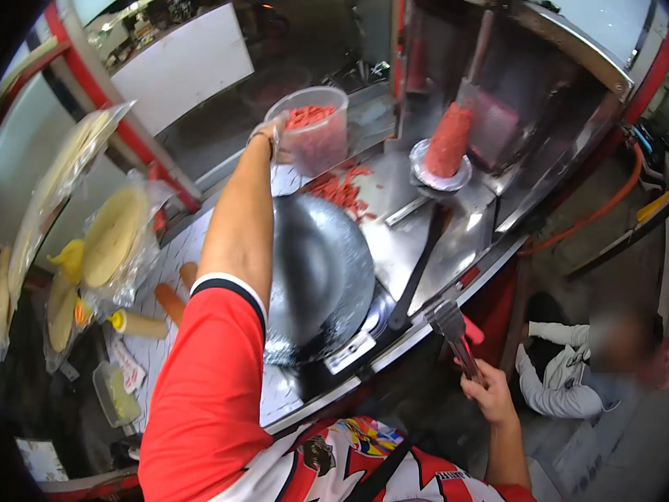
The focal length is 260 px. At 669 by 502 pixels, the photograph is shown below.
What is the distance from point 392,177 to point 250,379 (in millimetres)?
802

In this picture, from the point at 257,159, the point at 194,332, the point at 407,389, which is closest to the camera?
the point at 194,332

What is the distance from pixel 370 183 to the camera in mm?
859

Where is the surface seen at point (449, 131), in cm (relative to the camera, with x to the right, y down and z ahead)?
(19.6, -21.0, 37.8)

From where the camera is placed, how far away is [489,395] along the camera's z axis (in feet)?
0.92

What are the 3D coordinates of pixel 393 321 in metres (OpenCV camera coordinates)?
(0.110, 0.133, 0.458)

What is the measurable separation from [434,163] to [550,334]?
3.635ft

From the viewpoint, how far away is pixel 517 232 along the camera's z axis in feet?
1.89

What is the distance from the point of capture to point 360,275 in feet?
1.49

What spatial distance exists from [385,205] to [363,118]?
0.33 meters

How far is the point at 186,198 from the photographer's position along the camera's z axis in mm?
689

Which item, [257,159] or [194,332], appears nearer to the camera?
[194,332]

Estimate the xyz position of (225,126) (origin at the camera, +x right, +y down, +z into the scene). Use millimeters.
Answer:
(-457, -509, 904)

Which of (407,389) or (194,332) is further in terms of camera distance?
(407,389)

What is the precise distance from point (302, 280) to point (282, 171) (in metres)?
0.38

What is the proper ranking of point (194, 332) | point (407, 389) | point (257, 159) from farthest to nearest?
point (407, 389) > point (257, 159) > point (194, 332)

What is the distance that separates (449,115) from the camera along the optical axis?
35.9 centimetres

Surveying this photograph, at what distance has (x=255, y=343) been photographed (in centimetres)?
23.0

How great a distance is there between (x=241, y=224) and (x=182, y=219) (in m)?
0.59

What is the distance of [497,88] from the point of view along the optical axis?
35.4 cm

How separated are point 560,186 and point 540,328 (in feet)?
2.63

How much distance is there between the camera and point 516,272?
0.60 metres
